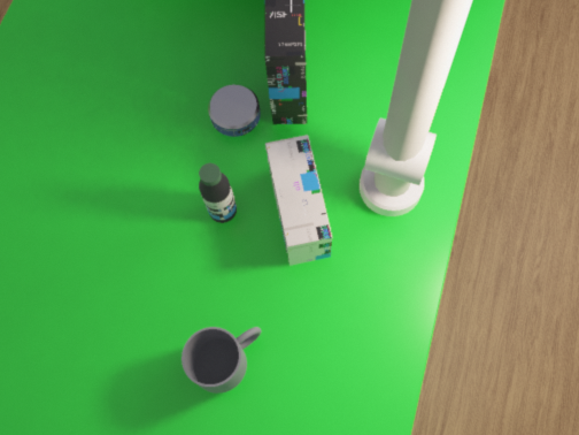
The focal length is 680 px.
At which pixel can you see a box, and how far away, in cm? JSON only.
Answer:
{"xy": [285, 30], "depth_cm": 96.7}

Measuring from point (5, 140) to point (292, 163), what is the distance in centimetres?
50.1

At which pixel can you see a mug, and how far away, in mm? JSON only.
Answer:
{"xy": [217, 358], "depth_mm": 1007}

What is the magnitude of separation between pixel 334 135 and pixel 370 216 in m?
0.157

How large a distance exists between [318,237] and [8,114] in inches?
23.28

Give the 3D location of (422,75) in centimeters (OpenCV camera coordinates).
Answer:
(14.9, -15.9, 75.0)

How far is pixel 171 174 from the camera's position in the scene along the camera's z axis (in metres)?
1.118

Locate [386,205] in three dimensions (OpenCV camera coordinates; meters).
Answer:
(0.152, -0.019, 1.049)

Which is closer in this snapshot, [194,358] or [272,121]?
[194,358]

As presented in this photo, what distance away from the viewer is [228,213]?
1.056 meters

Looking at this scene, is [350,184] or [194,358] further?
[350,184]

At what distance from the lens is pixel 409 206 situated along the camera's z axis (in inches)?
41.41

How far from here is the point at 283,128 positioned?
44.91 inches

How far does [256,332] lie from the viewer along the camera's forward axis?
0.959m

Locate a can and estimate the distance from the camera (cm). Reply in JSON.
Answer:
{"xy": [234, 109], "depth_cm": 111.6}

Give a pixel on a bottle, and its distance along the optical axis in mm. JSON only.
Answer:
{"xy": [216, 193], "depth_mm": 982}

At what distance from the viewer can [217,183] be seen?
969mm

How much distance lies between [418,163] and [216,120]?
14.16 inches

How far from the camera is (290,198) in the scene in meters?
0.991

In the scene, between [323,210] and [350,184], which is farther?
[350,184]

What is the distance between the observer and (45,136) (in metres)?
1.151
